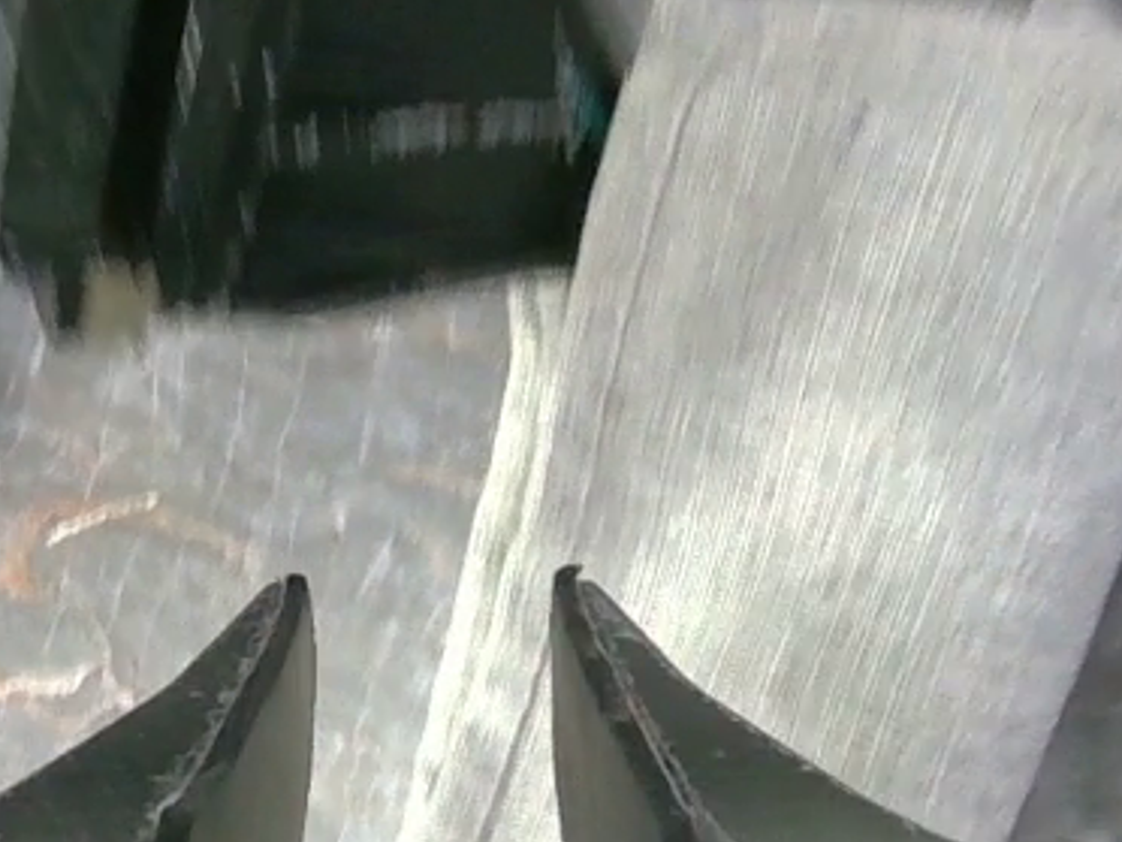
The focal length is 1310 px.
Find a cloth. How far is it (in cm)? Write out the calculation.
Pixel: (849, 387)
Edges: (490, 481), (1059, 706)
Apparent size = sqrt((1059 - 490)**2 + (706 - 481)**2) = 612 px
True size ~ 8.7 cm
Depth = focal length * true size / apparent size = 1310 * 8.7 / 612 = 18.6 cm
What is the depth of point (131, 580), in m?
0.282
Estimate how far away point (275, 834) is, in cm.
9.4
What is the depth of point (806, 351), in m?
0.175
